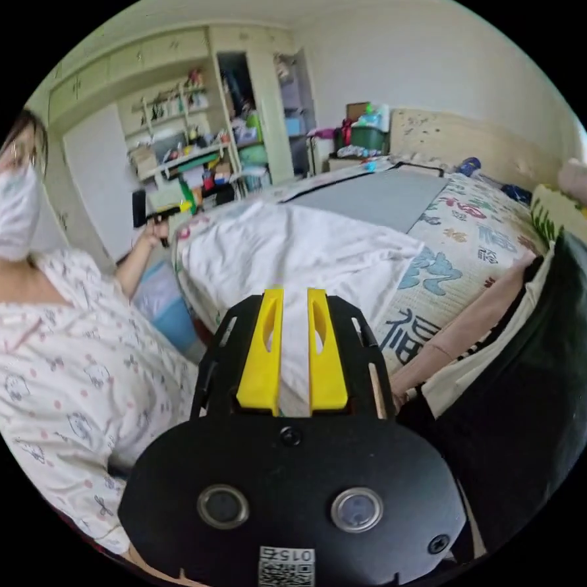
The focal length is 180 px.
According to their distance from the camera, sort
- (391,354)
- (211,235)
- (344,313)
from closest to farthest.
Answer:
1. (344,313)
2. (391,354)
3. (211,235)

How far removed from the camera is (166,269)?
1.053 meters

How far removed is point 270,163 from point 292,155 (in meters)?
0.620

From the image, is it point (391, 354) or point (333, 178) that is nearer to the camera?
point (391, 354)

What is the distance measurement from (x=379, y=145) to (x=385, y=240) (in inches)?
97.13

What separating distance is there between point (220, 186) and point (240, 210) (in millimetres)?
2316

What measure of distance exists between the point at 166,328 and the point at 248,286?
77.9 cm

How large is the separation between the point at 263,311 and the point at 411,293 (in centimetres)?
31.9

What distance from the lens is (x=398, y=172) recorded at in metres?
1.147

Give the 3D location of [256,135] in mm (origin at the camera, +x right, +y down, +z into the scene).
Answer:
(-579, -2467, 2257)

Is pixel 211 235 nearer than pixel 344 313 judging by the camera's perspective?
No

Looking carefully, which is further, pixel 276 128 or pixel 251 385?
pixel 276 128

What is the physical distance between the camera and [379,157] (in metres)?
1.621

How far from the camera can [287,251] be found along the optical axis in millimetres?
419

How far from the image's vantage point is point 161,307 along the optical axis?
2.668ft

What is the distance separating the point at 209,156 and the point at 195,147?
0.271 metres

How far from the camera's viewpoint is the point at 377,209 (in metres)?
0.567

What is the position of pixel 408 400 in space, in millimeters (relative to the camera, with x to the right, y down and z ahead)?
(129, 119, 164)

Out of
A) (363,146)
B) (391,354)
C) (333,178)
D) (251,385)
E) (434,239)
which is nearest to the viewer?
(251,385)

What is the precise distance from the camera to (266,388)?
63mm

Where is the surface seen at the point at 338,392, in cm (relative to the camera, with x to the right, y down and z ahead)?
(1.6, 3.6, 6.1)

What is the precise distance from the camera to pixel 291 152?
285.5cm

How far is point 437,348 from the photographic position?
19.5cm
